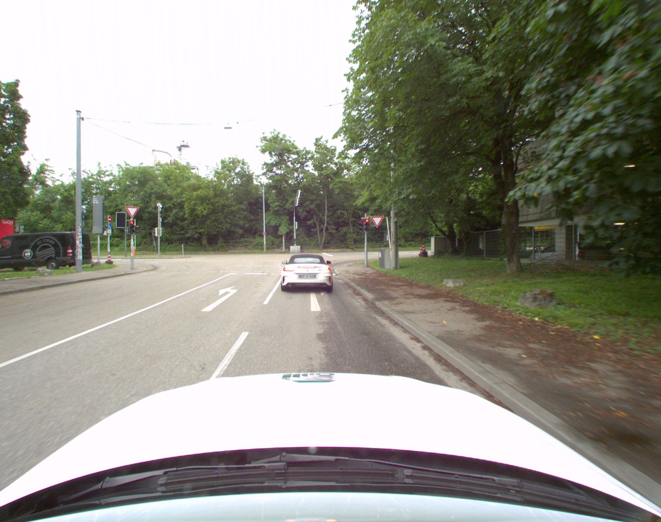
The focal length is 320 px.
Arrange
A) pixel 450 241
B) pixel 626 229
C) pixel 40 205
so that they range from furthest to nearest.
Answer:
pixel 40 205, pixel 450 241, pixel 626 229

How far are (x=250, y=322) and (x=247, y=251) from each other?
4011 centimetres

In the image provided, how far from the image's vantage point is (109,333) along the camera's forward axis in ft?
18.5

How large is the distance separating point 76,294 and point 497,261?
61.9 ft

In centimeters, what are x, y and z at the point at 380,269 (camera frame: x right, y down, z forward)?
(270, 47, 1851)

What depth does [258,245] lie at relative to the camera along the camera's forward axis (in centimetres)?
4663

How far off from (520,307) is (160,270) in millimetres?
19767

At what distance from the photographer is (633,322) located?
17.8 feet

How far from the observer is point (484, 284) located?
10.3m

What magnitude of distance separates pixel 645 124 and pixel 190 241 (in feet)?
159

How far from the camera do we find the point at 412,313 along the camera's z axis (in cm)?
704

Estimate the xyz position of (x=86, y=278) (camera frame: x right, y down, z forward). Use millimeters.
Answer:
(-11439, 815, 14187)

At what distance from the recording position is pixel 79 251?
17130 mm

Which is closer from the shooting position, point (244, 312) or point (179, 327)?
point (179, 327)

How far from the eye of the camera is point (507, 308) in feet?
23.7

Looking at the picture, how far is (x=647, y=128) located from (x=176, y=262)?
29659 mm

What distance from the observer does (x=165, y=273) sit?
60.7 ft

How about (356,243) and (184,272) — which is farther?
(356,243)

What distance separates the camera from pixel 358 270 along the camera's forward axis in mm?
19470

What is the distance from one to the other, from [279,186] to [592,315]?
44.8 m

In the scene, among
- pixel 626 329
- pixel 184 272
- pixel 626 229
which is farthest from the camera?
pixel 184 272

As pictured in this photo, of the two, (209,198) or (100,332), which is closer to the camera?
(100,332)

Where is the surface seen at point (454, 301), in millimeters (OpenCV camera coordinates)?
(3041, 984, 8387)
